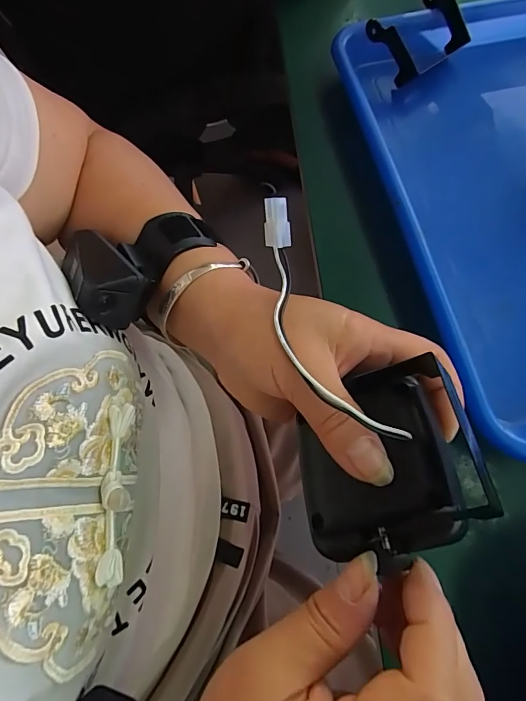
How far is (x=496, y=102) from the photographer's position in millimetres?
301

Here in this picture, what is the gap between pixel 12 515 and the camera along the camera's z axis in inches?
6.96

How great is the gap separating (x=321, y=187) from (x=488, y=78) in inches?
6.74

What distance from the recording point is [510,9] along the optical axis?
0.300 metres

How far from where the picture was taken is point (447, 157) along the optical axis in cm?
29.3

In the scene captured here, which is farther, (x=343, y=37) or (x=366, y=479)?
(x=343, y=37)

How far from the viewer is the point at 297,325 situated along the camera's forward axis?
0.192m

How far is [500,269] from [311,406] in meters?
0.187

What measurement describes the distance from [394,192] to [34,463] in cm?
24.3

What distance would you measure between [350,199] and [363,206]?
13mm

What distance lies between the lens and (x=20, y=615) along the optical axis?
0.167 m

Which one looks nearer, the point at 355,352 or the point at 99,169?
the point at 355,352

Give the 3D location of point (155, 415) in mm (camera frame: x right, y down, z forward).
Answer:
(-69, 38, 279)

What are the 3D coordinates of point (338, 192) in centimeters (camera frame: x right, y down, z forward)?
(5.4, -11.6, 29.0)

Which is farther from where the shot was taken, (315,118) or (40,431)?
(315,118)

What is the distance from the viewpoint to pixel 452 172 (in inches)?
11.53

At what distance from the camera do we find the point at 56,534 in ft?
0.615

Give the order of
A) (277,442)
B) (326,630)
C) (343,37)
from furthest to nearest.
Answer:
1. (277,442)
2. (343,37)
3. (326,630)

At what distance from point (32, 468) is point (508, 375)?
0.256 meters

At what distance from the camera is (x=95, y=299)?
210 mm

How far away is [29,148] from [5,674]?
21.4 centimetres

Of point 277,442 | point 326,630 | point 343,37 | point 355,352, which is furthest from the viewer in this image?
point 277,442

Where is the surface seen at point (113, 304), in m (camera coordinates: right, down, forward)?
(-0.076, -0.026, 0.214)
